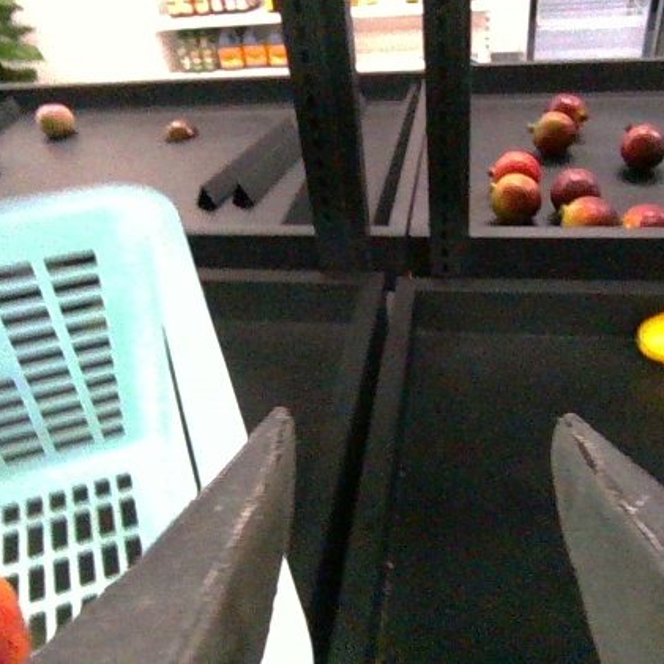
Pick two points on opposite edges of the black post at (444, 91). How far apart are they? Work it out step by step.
Physical size ≈ 4.8 cm
Opposite edges: (426, 91), (469, 91)
Size in the image = 469 - 426 = 43 px
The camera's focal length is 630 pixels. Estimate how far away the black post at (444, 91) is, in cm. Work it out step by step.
Depth = focal length · physical size / size in the image = 630 · 4.8 / 43 = 70.3 cm
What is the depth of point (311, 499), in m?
0.565
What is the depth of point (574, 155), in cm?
120.2
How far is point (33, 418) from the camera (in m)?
0.379
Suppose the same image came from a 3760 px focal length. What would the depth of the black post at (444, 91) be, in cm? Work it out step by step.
Depth = focal length · physical size / size in the image = 3760 · 4.8 / 43 = 419.7 cm
